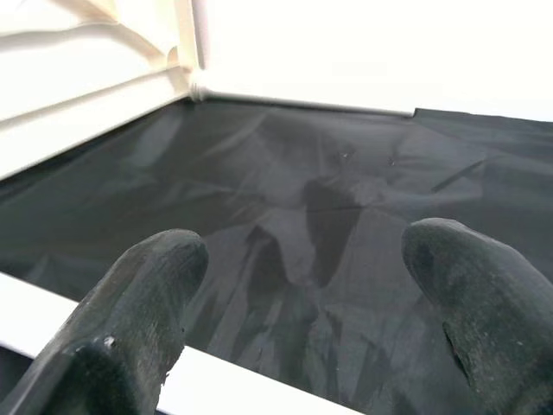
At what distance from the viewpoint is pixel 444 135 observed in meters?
0.45

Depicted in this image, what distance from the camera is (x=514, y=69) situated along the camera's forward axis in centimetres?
44.1

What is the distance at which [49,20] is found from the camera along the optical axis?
38.2cm

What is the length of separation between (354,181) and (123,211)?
222 mm

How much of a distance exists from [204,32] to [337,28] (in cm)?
24.7

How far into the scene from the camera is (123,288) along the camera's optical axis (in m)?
0.07

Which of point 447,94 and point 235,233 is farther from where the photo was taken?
point 447,94

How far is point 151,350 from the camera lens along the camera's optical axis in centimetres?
6.8

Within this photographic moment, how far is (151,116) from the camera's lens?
555 mm

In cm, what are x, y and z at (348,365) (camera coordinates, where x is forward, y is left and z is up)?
(17.7, -3.7, -8.3)

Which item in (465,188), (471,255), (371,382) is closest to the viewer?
(471,255)

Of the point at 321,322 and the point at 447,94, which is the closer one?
the point at 321,322

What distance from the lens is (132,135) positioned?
474mm

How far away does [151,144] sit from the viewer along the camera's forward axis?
0.45m

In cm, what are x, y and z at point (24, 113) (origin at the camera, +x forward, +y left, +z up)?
(37.8, 27.1, 9.5)

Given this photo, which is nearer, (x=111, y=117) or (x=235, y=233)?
(x=235, y=233)

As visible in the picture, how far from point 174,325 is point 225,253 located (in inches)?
6.98

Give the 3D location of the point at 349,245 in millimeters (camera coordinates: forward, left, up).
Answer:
(262, -55, -33)

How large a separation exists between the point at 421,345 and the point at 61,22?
473mm

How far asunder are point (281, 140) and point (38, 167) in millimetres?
284

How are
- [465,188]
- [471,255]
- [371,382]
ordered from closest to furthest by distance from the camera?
1. [471,255]
2. [371,382]
3. [465,188]

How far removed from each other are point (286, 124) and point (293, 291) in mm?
335

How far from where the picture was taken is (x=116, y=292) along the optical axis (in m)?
0.07
